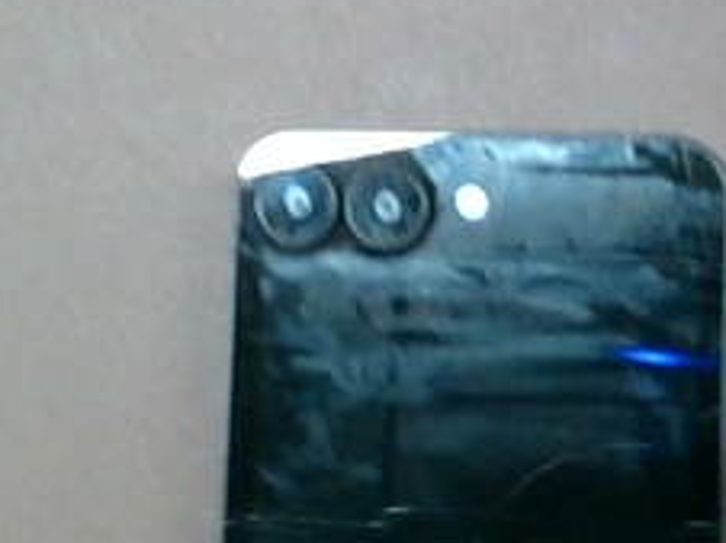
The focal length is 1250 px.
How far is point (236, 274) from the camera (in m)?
0.19
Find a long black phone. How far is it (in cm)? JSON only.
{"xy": [480, 316], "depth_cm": 18.1}
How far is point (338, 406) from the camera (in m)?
0.18
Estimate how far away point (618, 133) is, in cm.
18.9
